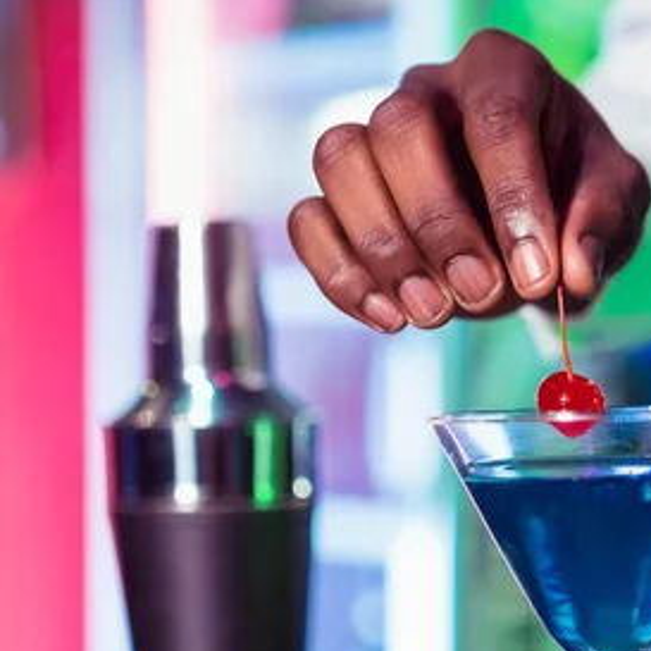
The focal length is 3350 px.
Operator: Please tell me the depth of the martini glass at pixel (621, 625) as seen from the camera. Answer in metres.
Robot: 1.010 metres or so.
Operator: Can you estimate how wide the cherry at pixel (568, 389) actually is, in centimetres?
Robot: Best guess: 1.8 centimetres.
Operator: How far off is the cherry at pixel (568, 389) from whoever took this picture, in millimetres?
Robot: Its depth is about 1006 millimetres.
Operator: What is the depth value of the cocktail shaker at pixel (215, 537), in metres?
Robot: It's 1.247 metres away.
